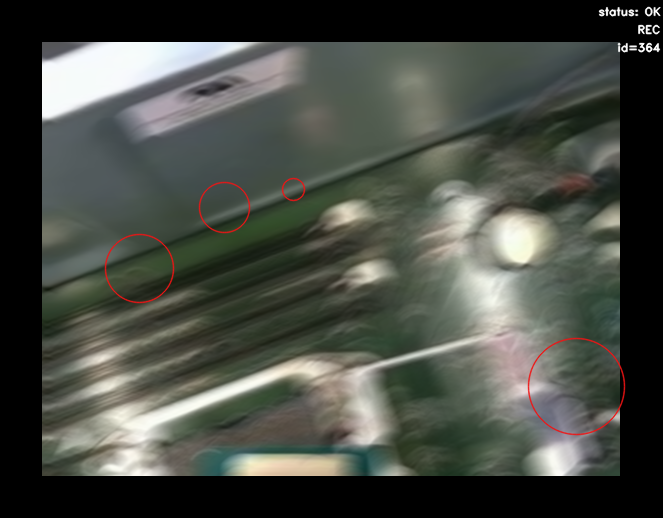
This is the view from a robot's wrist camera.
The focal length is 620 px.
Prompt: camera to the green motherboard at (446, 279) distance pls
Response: 0.223 meters

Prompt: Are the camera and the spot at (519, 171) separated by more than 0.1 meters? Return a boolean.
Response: true

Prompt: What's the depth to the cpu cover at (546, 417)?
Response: 0.173 meters

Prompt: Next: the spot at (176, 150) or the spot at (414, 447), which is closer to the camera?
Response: the spot at (176, 150)

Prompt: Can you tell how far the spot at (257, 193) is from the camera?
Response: 0.201 meters

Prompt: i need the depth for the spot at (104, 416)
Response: 0.204 meters

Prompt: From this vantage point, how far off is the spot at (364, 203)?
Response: 0.223 meters

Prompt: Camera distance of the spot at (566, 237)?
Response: 0.229 meters

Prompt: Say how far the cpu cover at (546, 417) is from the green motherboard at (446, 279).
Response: 0.064 meters

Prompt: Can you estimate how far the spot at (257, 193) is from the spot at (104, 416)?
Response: 0.093 meters

